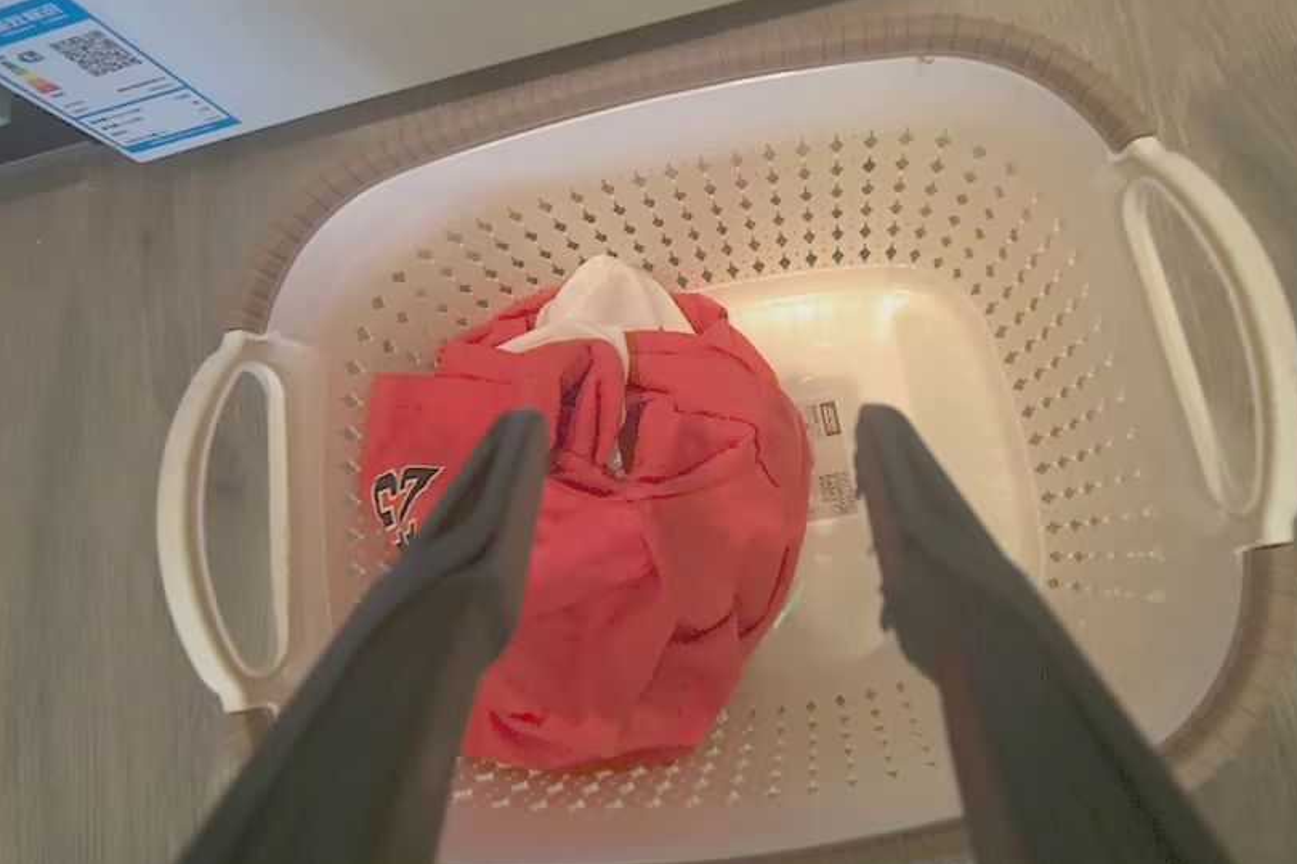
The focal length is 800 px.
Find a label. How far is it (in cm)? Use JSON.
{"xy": [829, 457], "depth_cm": 34.9}
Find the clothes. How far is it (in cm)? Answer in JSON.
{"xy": [651, 534], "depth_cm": 22.6}
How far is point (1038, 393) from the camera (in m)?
0.315
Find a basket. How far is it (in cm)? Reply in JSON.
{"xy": [856, 181], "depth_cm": 30.8}
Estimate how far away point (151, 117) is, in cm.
39.7
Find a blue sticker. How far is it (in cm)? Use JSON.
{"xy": [85, 72], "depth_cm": 35.6}
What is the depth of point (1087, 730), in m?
0.061
